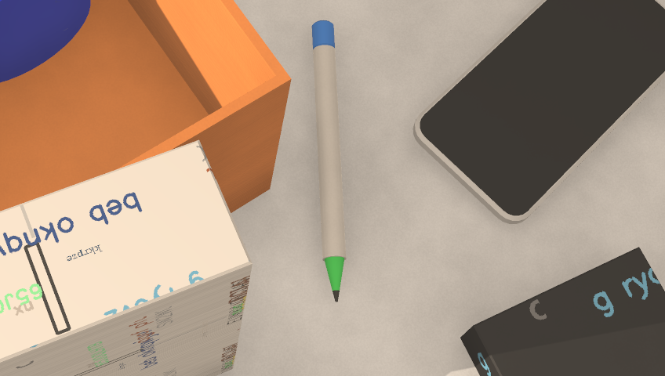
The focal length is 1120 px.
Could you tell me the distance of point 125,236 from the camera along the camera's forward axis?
1.077 feet

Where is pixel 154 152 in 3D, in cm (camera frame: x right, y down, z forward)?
(-6.2, -1.2, 39.2)

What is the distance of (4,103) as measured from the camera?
0.52m

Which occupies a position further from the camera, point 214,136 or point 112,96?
point 112,96

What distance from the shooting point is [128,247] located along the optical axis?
1.074 ft

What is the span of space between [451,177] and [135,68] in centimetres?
15.8

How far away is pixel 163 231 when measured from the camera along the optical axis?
1.083 ft

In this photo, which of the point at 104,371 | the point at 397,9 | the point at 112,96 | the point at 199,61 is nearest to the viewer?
the point at 104,371

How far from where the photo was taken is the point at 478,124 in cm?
53.4

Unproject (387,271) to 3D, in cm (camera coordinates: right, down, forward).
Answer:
(2.5, 3.8, 51.3)

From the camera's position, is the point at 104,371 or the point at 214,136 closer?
the point at 104,371

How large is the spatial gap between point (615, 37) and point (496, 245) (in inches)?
4.96

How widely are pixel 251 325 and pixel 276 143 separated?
0.09 meters

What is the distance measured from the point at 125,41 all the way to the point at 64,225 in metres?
0.22

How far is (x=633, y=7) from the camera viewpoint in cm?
56.6

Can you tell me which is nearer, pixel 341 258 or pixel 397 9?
pixel 341 258

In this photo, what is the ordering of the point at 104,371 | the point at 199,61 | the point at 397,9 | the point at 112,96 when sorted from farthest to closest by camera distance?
the point at 397,9
the point at 112,96
the point at 199,61
the point at 104,371

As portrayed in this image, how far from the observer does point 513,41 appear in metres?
0.55

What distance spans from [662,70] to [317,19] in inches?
6.79

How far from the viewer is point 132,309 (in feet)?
1.06

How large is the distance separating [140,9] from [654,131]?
0.841ft

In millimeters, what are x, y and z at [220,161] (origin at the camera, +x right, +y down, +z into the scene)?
(-44, -10, 439)

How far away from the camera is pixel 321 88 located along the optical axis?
529mm
